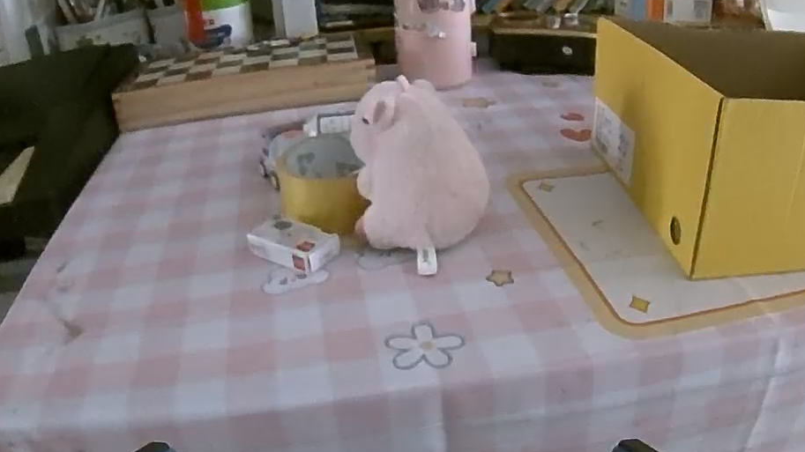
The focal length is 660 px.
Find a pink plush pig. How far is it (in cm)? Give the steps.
Location: (421, 173)
Edge pixels: (414, 81), (427, 274)
Apparent size = sqrt((427 - 414)^2 + (274 - 81)^2) = 193 px
True size ≈ 11.9 cm
Depth = focal length * true size / apparent size = 660 * 11.9 / 193 = 40.7 cm
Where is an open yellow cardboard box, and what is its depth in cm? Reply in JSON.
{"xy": [791, 156], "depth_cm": 32.7}
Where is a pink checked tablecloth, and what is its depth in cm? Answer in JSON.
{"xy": [306, 350], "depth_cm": 34.4}
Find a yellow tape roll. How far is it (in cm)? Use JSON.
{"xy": [319, 195], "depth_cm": 42.7}
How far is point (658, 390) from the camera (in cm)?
33.3
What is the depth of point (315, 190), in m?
0.43
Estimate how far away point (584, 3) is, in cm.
86.8
